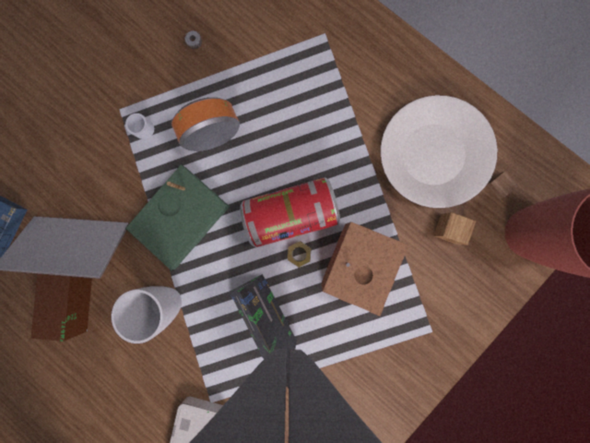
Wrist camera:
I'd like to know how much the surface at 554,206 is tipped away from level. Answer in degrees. 86
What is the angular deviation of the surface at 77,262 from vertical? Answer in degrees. 54
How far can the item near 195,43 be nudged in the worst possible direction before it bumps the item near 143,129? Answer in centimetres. 12.6
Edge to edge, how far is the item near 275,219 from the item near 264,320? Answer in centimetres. 4.0
